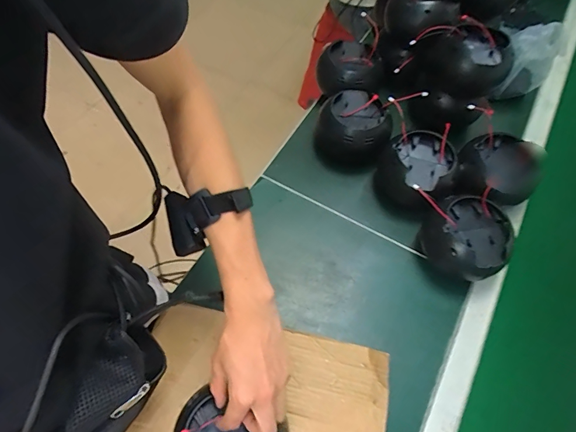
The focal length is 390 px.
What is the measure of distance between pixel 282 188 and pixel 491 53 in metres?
0.416

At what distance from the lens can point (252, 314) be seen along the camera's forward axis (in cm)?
39.6

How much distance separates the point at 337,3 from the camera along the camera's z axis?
1.318 meters

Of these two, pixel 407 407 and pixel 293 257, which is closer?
pixel 407 407

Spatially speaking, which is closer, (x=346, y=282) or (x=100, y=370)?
(x=100, y=370)

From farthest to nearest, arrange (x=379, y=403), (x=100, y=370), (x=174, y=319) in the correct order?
(x=174, y=319), (x=379, y=403), (x=100, y=370)

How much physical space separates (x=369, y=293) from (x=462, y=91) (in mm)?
390

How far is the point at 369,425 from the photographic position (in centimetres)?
50.6

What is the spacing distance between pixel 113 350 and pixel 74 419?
0.064 m

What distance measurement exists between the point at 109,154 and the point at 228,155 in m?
0.291

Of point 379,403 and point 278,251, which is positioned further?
point 278,251

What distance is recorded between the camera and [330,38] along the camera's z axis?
1408mm

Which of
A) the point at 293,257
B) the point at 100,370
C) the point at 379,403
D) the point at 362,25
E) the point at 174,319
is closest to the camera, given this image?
the point at 100,370

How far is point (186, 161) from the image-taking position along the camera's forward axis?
40.6cm

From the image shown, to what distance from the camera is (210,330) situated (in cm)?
56.8

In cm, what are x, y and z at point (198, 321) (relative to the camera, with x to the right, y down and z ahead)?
(-12.9, 15.3, 57.3)

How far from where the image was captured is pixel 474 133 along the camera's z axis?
73.0cm

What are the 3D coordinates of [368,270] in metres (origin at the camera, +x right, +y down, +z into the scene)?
(0.131, 0.087, 0.634)

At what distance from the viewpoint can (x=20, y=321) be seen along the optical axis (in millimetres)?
282

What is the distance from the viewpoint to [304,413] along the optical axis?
0.523 meters

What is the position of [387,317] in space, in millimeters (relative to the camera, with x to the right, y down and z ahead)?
(152, 155, 598)

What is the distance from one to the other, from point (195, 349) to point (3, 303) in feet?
1.047

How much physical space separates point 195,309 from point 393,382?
0.991 ft
